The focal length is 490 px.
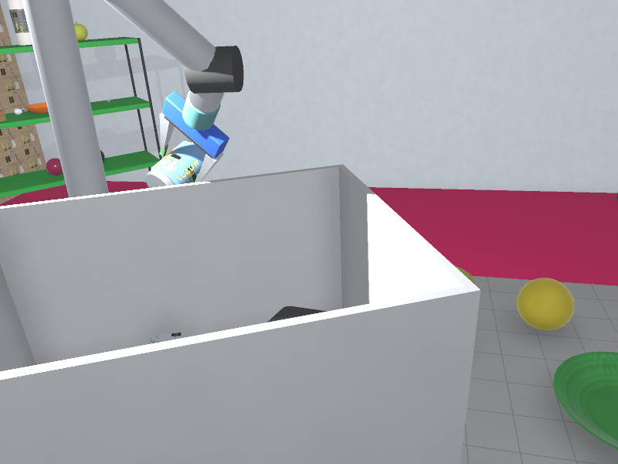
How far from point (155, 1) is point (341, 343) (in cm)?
51.6

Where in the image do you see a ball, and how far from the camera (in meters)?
(545, 304), 0.595 meters

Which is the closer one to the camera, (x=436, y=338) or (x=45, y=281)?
(x=436, y=338)

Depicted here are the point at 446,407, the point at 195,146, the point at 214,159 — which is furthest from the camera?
the point at 195,146

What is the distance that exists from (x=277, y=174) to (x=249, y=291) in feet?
0.52

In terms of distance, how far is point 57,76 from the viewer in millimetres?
570

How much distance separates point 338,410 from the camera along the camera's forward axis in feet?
1.09

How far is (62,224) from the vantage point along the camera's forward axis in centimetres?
52.7

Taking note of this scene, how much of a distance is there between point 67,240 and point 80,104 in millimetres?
174

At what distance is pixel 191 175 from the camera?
0.94 m

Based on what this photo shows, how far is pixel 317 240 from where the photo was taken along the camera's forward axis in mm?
611

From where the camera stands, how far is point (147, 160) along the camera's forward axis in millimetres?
1997

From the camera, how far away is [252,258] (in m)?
0.60

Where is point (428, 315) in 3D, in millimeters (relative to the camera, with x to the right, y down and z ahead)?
(78, 54, 319)

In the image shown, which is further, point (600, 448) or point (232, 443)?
point (600, 448)

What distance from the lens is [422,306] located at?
1.033ft

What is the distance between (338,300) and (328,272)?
0.05 m

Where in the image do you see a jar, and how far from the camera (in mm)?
(177, 166), 920 mm

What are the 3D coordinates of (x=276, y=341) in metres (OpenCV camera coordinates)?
(-0.020, 0.067, 0.298)
